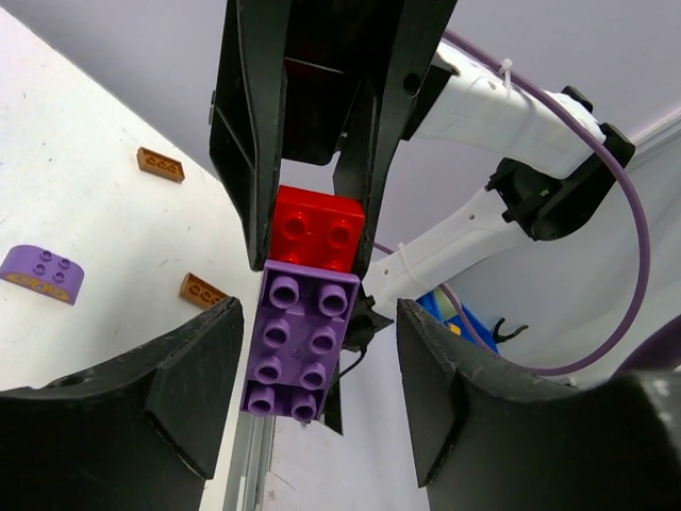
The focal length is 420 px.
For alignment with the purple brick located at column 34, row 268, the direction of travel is left.
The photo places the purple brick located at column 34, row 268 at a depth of 35.1 cm.
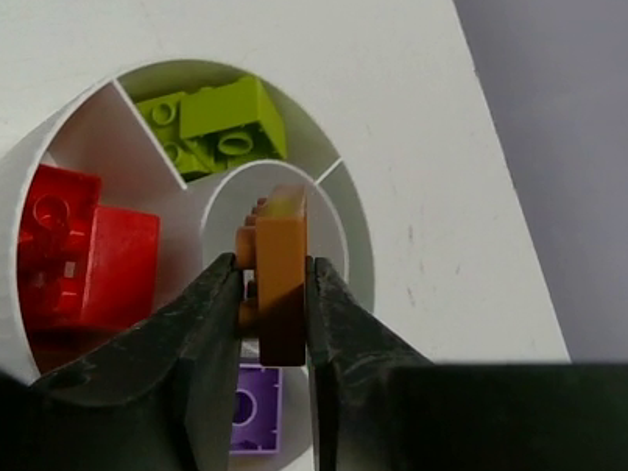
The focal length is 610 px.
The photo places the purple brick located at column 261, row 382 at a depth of 22.6 cm.
